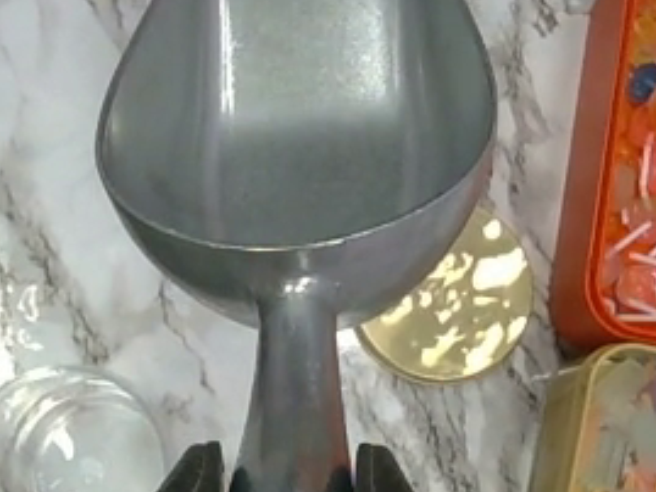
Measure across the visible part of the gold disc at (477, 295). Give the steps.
True size ~ 7.8 cm
Endpoints: (401, 374), (520, 252)
Apparent size = sqrt((520 - 401)**2 + (374 - 252)**2) = 170 px
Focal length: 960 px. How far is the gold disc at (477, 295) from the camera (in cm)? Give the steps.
Depth = focal length * true size / apparent size = 960 * 7.8 / 170 = 44.0 cm
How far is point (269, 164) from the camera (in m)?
0.203
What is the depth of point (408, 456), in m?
0.430
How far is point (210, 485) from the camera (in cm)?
12.7
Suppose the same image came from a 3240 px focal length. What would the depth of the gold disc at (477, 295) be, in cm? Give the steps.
Depth = focal length * true size / apparent size = 3240 * 7.8 / 170 = 148.7 cm
